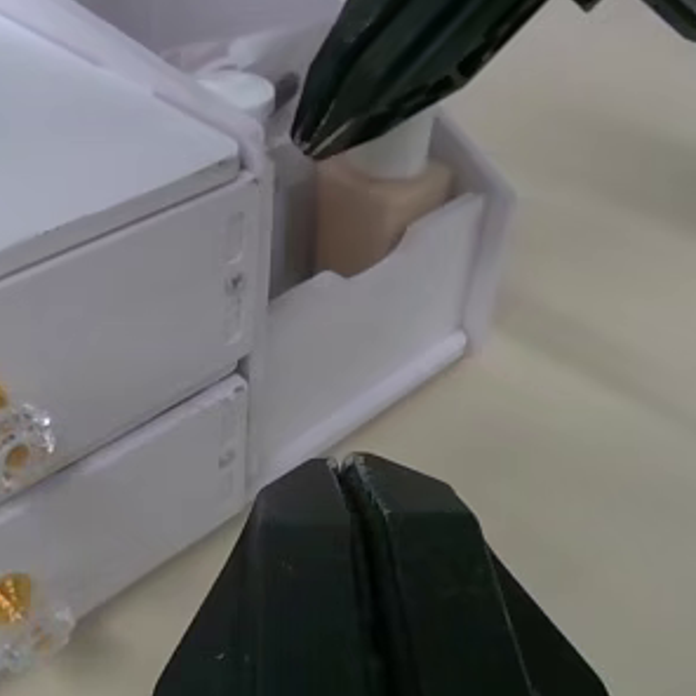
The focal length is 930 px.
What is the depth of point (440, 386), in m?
0.337
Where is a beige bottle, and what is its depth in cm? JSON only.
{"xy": [384, 184], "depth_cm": 27.9}
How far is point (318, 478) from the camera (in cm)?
9.2
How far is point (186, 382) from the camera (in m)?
0.215
